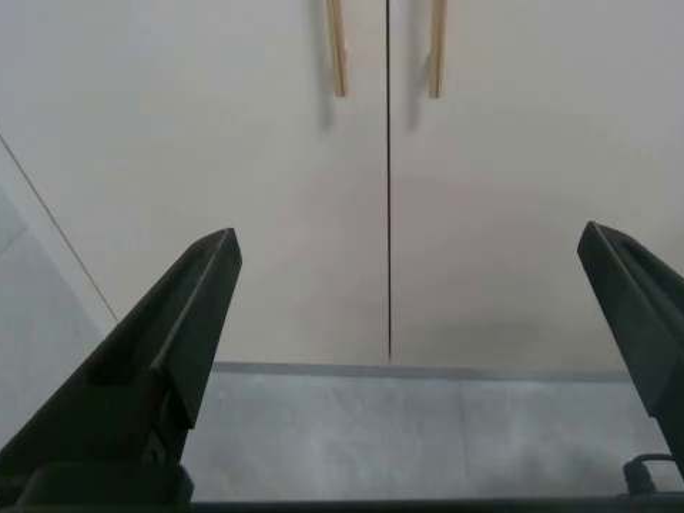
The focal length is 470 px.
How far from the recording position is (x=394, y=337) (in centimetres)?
69.9

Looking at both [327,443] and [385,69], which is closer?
[385,69]

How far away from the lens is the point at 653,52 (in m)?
0.38

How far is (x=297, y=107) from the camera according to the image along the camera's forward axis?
0.45 m

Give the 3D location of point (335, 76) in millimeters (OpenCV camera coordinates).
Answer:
(-4, -156, 400)

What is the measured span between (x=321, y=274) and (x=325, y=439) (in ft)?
1.20

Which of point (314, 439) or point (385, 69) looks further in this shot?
point (314, 439)

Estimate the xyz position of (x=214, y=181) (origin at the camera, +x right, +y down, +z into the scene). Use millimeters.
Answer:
(-138, -82, 519)

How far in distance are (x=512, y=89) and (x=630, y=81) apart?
0.11 m

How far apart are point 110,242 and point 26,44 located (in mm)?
242

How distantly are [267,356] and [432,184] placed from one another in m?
0.42

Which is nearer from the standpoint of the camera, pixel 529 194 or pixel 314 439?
pixel 529 194

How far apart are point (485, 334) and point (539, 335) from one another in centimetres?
8.2

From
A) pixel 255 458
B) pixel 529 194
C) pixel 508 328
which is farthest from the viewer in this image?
pixel 255 458

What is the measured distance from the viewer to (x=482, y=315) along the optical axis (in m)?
0.65

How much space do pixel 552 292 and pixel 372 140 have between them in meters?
0.33

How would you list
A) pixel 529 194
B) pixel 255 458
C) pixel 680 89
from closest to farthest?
pixel 680 89 < pixel 529 194 < pixel 255 458

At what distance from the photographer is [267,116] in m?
0.46

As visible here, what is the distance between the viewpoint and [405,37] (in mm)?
391

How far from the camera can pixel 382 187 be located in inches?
19.88

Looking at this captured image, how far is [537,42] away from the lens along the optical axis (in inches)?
15.00

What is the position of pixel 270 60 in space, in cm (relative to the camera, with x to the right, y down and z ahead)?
(-6.3, -17.5, 41.8)

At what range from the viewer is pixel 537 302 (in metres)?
0.62
